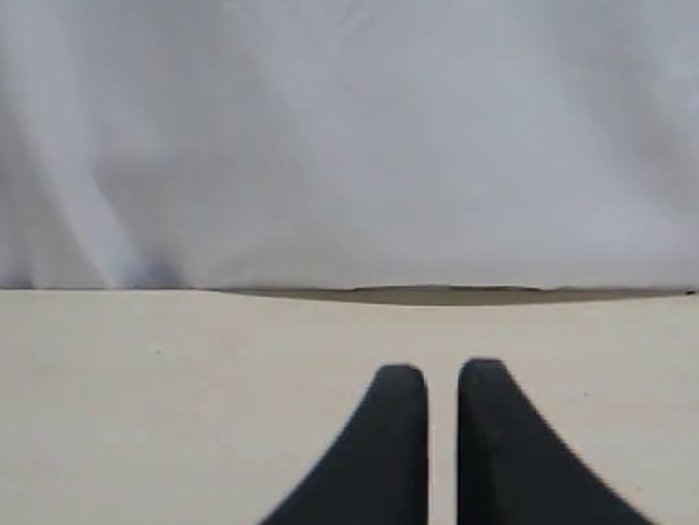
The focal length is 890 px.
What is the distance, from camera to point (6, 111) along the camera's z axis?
711 millimetres

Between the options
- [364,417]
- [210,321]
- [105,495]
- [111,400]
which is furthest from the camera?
[210,321]

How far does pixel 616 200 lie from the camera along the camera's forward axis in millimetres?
672

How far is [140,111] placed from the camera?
0.70 metres

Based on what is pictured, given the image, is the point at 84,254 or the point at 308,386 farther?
the point at 84,254

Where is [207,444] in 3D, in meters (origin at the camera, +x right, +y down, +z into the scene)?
(-0.086, 0.110, 0.557)

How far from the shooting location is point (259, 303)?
0.75 m

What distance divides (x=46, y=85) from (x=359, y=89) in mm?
242

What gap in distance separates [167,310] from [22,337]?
10.9 cm

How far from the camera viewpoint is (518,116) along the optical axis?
653 millimetres

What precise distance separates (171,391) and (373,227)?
8.00 inches

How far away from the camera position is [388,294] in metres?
0.74

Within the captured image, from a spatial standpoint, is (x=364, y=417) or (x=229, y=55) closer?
(x=364, y=417)

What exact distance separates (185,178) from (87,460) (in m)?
0.25

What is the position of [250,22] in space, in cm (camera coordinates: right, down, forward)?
(-7.2, -17.6, 65.2)

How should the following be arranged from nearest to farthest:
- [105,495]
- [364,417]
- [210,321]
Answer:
[364,417] < [105,495] < [210,321]

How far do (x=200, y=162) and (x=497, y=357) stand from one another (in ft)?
0.92

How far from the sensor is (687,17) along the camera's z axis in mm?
607

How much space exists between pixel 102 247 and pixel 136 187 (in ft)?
0.20

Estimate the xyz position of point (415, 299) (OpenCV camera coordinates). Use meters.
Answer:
(0.054, 0.030, 0.733)

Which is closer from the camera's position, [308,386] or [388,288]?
[308,386]

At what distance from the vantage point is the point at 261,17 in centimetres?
64.8

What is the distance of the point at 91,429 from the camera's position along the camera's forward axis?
580mm
